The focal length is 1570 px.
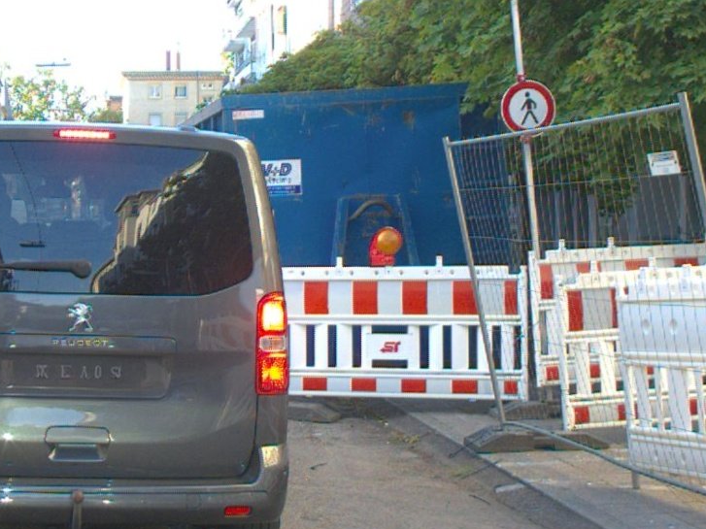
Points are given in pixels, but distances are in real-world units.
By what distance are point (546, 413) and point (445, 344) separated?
4.16 meters

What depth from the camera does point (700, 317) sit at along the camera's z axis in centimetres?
834

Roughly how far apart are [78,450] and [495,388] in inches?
251

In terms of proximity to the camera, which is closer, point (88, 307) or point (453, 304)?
point (88, 307)

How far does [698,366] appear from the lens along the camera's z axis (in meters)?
8.44

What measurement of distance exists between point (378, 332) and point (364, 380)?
1.57 metres

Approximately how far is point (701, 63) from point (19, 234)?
660cm

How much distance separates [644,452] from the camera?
8883mm

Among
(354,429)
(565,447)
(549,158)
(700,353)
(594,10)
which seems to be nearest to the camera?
(700,353)

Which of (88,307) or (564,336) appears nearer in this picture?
(88,307)

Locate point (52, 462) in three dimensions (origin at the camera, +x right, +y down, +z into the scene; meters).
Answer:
(-1.20, 0.76, 6.19)

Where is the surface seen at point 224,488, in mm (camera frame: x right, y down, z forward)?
(-519, 863, 6333)

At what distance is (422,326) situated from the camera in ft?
46.6

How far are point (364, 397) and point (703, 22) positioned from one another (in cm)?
415

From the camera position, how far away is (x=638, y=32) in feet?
38.5

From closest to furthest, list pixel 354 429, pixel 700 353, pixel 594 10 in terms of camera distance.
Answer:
pixel 700 353 < pixel 354 429 < pixel 594 10

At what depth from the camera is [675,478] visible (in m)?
9.11

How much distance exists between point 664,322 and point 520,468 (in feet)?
4.83

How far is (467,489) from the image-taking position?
9.38m

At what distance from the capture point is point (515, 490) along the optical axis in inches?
361

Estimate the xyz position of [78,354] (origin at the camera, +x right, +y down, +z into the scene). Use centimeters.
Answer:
(-111, 35, 627)

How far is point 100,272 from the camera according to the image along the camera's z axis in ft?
20.6

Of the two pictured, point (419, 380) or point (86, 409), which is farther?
point (419, 380)
